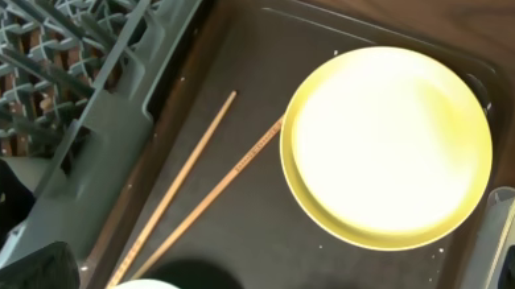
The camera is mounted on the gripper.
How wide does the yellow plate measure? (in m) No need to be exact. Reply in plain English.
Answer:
My estimate is 0.19 m.
